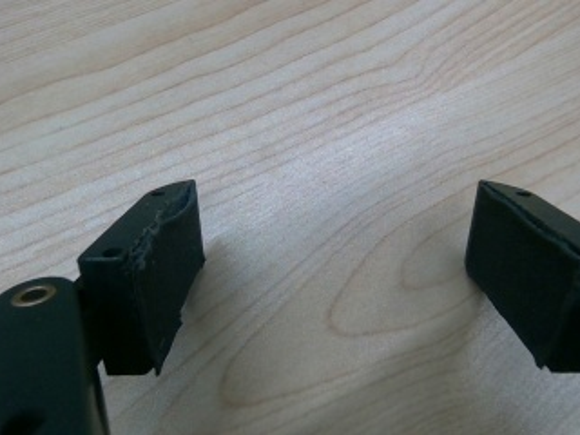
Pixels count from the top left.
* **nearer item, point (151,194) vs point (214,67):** point (151,194)
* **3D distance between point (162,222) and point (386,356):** 60 mm
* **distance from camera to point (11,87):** 133 mm
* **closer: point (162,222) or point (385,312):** point (162,222)
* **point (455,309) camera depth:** 97 mm
